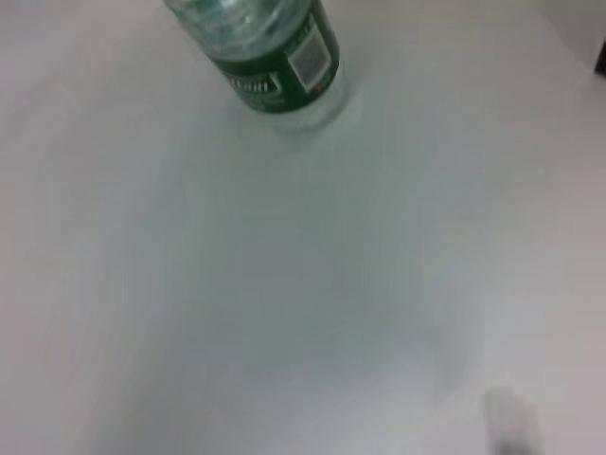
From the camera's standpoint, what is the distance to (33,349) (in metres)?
0.333

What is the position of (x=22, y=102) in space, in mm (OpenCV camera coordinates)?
(-192, -84, 387)

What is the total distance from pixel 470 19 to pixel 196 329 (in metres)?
0.224

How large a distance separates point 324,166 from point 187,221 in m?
0.084

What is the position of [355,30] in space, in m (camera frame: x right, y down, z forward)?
(0.027, -0.114, 0.332)

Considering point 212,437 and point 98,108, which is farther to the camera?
point 98,108

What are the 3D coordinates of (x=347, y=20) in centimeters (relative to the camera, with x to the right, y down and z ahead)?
(2.2, -12.1, 33.5)

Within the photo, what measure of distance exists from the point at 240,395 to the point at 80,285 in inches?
4.68

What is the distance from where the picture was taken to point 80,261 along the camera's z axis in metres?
0.340

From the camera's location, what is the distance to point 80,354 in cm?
32.4

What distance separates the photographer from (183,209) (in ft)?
1.087

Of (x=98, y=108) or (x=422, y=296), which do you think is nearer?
(x=422, y=296)

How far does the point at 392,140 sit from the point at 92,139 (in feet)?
0.619

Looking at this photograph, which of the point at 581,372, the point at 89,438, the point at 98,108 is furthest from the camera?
the point at 98,108

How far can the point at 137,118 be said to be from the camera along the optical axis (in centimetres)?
35.7

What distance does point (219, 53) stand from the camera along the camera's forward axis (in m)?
0.259

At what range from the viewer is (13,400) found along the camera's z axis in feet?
1.078

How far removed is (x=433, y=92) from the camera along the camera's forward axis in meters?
0.309

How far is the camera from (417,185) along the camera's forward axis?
0.297m

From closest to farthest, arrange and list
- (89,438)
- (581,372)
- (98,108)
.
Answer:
(581,372) < (89,438) < (98,108)

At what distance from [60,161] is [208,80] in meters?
0.108

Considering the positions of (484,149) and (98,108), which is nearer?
(484,149)

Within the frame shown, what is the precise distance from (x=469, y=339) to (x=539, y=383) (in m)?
0.034
